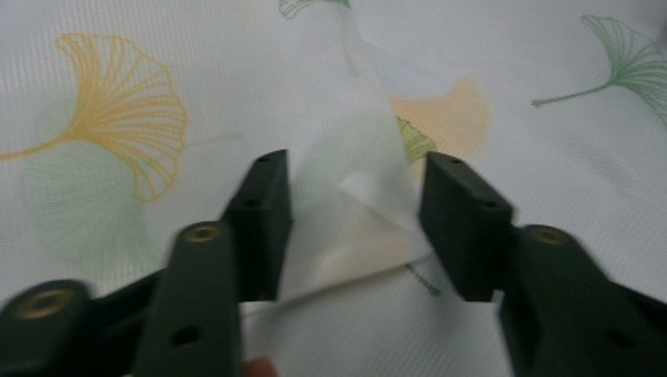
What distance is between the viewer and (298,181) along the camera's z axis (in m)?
0.103

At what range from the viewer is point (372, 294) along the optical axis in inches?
3.88

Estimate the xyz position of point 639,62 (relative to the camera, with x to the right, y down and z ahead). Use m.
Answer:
(0.112, -0.047, 0.124)

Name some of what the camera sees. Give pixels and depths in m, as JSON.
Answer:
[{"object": "cloth", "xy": [346, 181], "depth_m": 0.110}]

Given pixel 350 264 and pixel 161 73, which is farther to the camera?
pixel 161 73

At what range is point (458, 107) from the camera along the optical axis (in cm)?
11.9

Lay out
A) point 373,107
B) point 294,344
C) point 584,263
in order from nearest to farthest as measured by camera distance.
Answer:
point 584,263 → point 294,344 → point 373,107

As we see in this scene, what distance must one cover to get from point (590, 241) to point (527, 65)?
6.5 centimetres

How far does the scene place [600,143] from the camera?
11.3cm

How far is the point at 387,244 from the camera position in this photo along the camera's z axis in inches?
4.06

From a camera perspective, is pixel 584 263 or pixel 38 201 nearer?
pixel 584 263

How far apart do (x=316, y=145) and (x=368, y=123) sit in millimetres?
20

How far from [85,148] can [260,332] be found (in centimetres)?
8.6

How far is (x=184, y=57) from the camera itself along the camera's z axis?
12.7cm

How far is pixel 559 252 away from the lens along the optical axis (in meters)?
0.065

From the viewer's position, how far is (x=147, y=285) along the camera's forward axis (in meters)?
0.065

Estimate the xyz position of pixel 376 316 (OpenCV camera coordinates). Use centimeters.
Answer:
(1.2, 3.6, 9.7)

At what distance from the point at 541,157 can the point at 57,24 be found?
18.3cm
